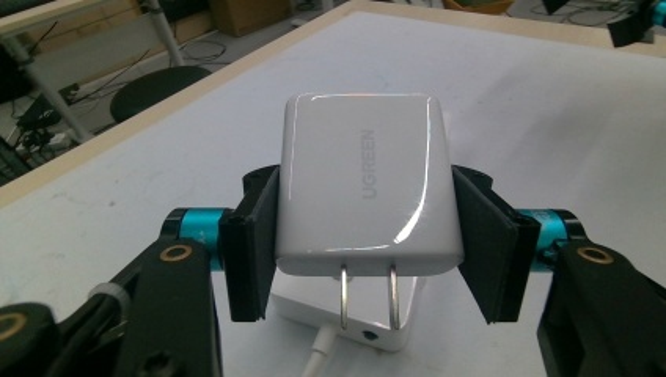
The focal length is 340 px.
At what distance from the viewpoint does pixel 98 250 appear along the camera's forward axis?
0.913 feet

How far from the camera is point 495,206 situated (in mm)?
68

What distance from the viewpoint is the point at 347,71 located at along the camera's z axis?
0.455 meters

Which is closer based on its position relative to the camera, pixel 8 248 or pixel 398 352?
pixel 398 352

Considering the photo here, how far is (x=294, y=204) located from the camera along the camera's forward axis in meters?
0.077

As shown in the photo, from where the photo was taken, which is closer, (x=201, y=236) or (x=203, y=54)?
(x=201, y=236)

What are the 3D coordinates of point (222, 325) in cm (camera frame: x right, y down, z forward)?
(-7.2, 9.0, 22.2)

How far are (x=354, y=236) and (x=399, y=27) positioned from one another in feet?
1.810

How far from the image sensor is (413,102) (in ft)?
0.291

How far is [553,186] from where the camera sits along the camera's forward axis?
27.7 cm

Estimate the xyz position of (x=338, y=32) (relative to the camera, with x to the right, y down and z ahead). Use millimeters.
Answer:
(8, -256, 557)

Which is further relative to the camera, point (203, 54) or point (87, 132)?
point (203, 54)

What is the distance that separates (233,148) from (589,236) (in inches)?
12.59

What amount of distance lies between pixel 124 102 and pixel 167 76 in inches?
5.82

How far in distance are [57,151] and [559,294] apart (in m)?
1.967

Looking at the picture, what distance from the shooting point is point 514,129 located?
33.3cm

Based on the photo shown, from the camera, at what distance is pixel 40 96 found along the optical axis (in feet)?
6.031

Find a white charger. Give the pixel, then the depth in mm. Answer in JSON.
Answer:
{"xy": [365, 184], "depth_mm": 79}
